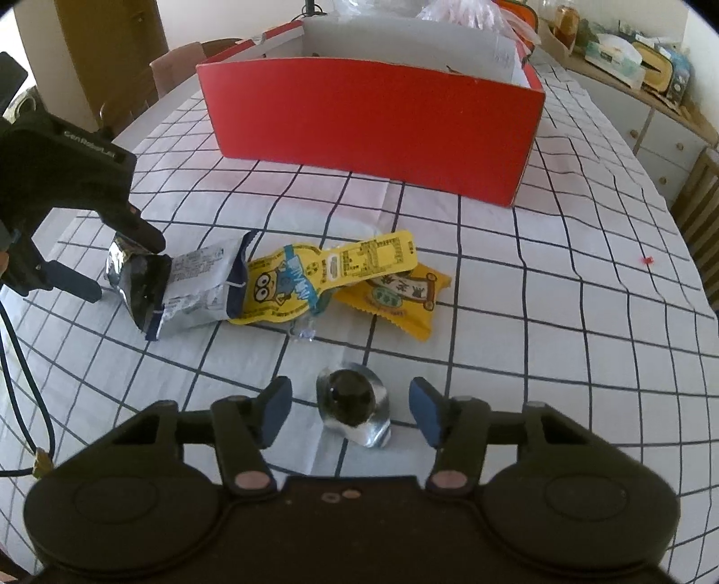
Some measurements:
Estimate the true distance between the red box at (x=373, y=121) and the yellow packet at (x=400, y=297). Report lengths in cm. 13.4
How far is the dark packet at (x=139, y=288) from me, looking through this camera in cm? 18.4
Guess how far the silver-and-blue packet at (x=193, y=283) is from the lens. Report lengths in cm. 18.4
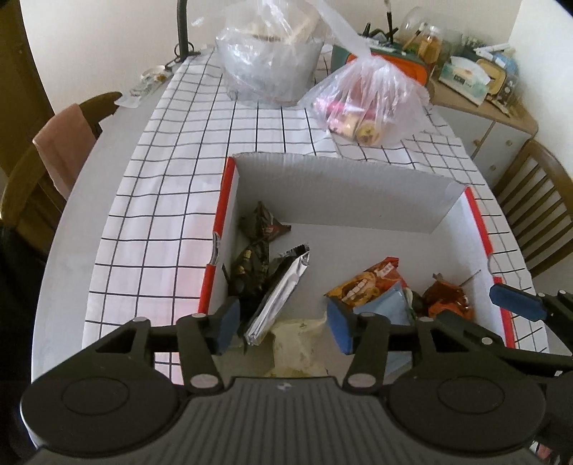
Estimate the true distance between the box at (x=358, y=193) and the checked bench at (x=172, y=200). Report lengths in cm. 24.1
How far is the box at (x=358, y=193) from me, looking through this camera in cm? 28.6
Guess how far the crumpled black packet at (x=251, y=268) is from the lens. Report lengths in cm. 25.3
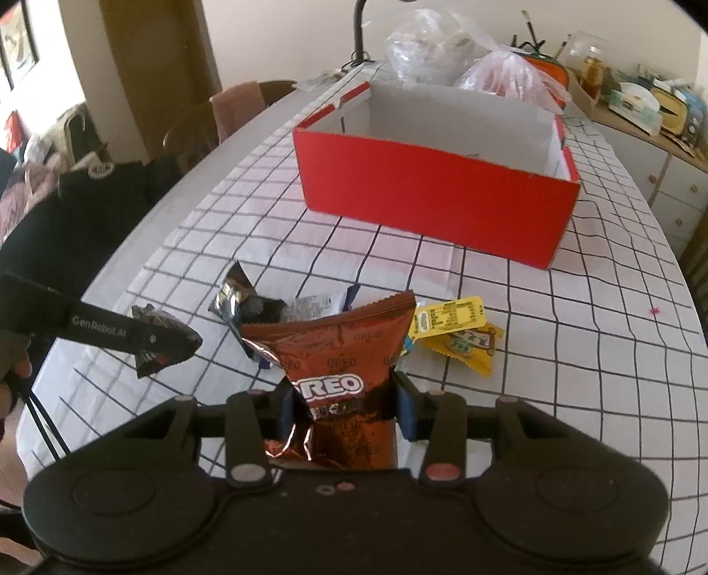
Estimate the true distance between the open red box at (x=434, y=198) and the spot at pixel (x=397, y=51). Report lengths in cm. 53.3
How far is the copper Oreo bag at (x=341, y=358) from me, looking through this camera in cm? 12.0
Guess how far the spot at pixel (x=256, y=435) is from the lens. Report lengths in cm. 7.0
